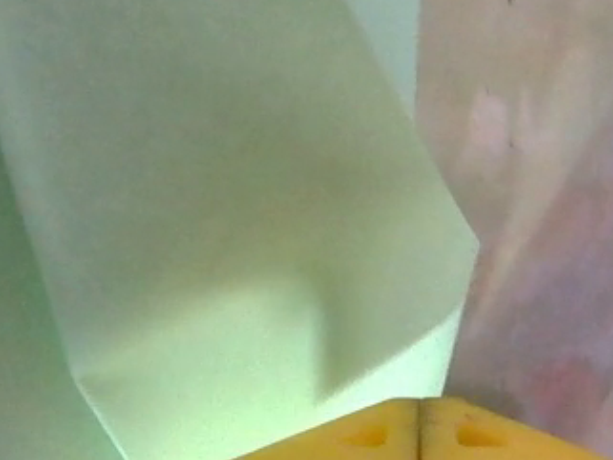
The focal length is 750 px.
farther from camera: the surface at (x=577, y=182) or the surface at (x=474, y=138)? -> The surface at (x=577, y=182).
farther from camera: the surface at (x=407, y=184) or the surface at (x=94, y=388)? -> The surface at (x=407, y=184).
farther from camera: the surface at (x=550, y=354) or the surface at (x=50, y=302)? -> The surface at (x=550, y=354).
